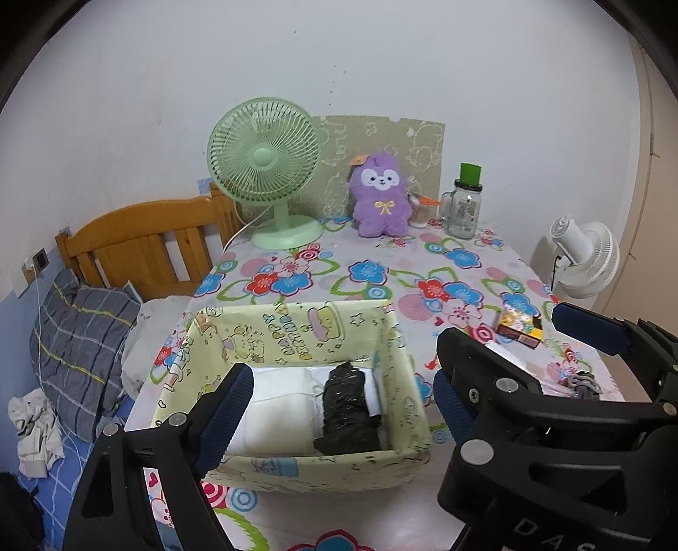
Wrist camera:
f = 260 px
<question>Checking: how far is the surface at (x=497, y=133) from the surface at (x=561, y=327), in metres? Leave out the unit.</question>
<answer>0.73</answer>
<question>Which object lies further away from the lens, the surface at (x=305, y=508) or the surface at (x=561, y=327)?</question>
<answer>surface at (x=305, y=508)</answer>
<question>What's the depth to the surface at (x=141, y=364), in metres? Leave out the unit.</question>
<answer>0.40</answer>
